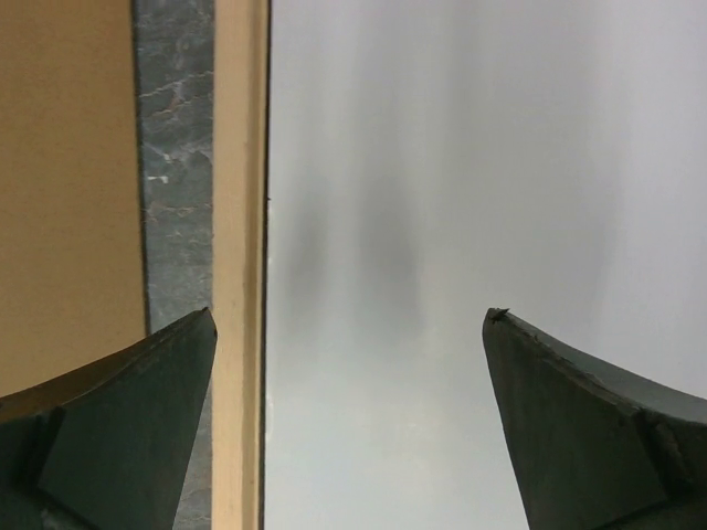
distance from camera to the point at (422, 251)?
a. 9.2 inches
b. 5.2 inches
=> a
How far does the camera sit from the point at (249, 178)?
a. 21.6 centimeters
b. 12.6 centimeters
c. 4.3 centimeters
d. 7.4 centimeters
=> a
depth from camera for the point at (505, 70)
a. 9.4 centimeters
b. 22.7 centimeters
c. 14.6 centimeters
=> b
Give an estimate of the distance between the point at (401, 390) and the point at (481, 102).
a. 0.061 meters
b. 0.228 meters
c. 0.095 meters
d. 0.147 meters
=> d
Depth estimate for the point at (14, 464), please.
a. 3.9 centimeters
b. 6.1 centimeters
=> b
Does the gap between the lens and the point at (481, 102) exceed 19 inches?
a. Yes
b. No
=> b
